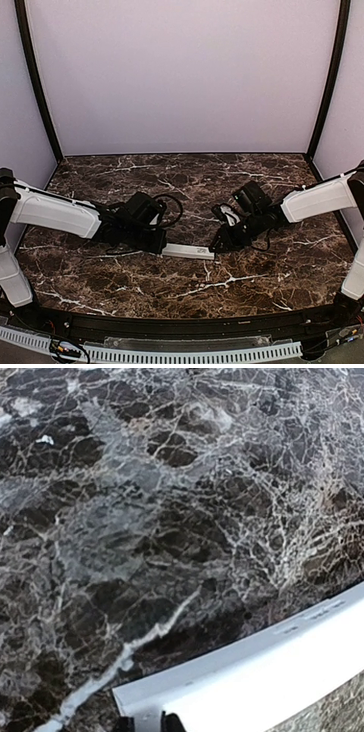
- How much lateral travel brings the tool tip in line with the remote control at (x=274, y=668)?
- right 4.1 centimeters
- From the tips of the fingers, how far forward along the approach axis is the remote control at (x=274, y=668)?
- approximately 1.6 centimeters
